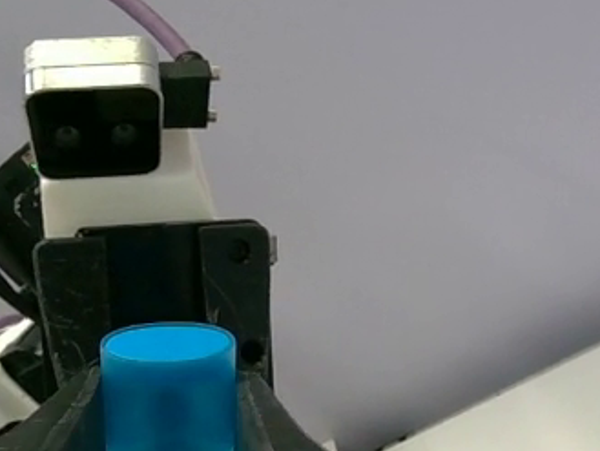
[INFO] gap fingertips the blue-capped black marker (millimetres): 21
